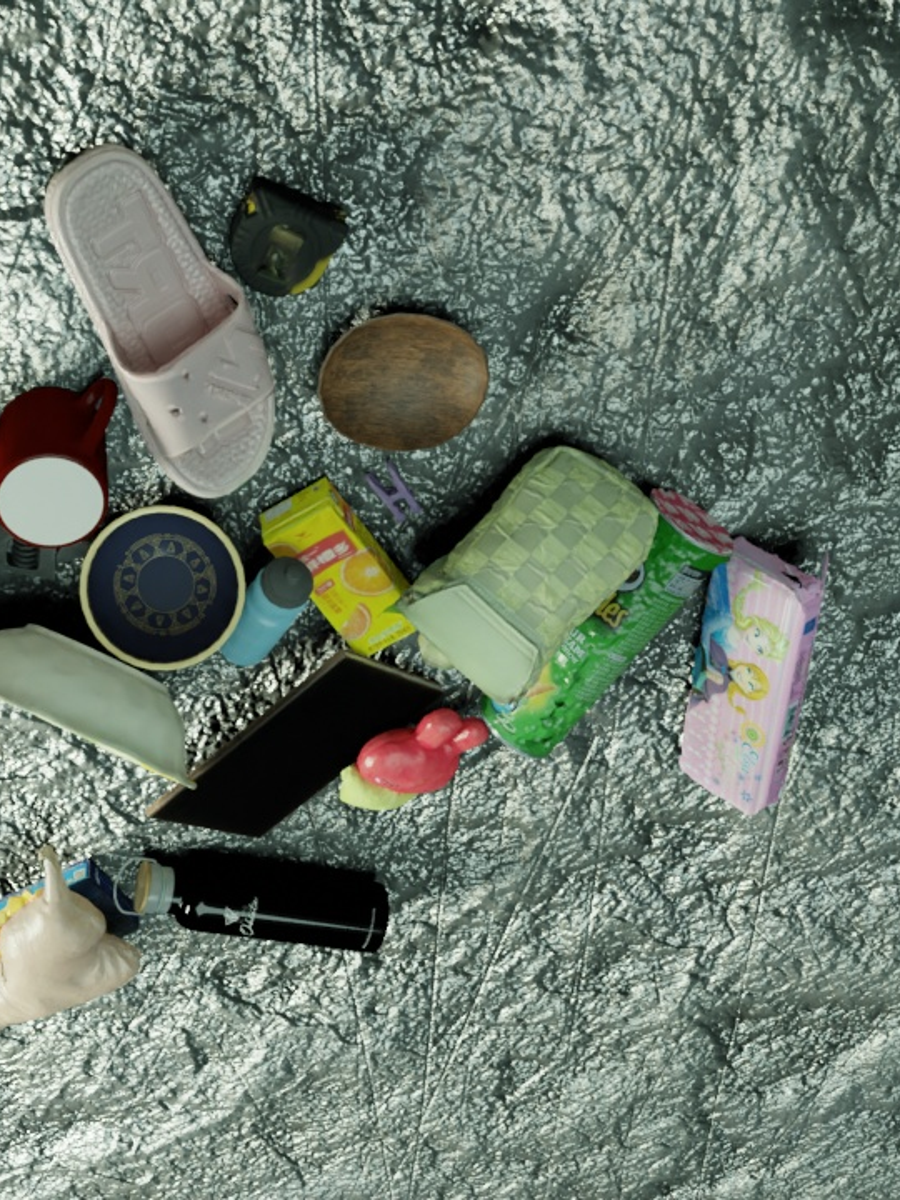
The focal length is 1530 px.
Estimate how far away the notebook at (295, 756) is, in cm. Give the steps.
Edges: (149, 814), (441, 690)
Actual size across the view ≈ 24.6 cm
Apparent size = √((441 − 149)² + (814 − 690)²) = 317 px
Distance = focal length × actual size / apparent size = 1530 × 24.6 / 317 = 118.7 cm
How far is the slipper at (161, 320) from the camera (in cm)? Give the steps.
Edges: (94, 147), (245, 482)
Actual size across the view ≈ 22.7 cm
Apparent size = √((245 − 94)² + (482 − 147)²) = 367 px
Distance = focal length × actual size / apparent size = 1530 × 22.7 / 367 = 94.6 cm
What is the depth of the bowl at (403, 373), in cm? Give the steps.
Edges: (318, 381), (488, 381)
Actual size across the view ≈ 11.2 cm
Apparent size = 488 − 318 = 170 px
Distance = focal length × actual size / apparent size = 1530 × 11.2 / 170 = 100.8 cm
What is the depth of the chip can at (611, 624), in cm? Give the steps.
Edges: (700, 506), (510, 747)
Actual size across the view ≈ 22.8 cm
Apparent size = √((700 − 510)² + (747 − 506)²) = 307 px
Distance = focal length × actual size / apparent size = 1530 × 22.8 / 307 = 113.6 cm
